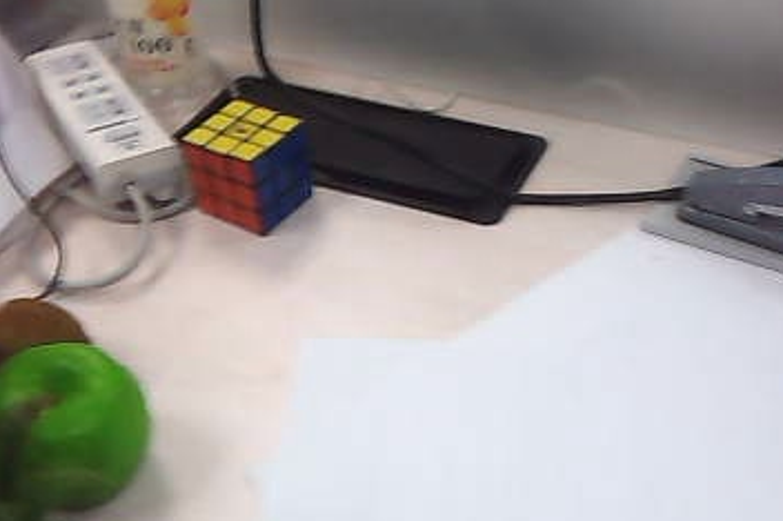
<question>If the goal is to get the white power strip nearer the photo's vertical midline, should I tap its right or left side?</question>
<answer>left</answer>
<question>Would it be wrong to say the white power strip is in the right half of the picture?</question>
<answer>yes</answer>
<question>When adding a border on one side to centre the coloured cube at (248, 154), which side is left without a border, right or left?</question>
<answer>right</answer>
